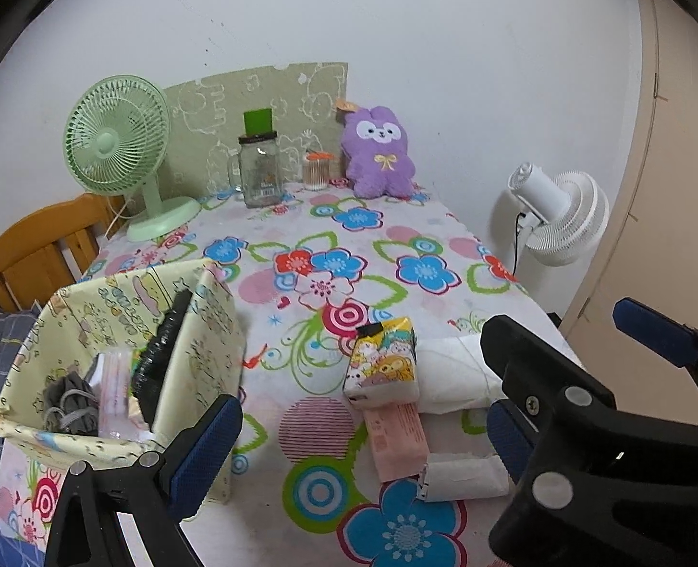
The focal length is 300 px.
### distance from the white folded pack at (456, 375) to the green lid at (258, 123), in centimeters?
49.3

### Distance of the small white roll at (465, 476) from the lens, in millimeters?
150

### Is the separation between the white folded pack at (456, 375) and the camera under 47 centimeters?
Yes.

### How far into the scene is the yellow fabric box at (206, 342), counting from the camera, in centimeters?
16.7

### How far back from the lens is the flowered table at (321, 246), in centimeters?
40.8

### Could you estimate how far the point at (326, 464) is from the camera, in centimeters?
17.7

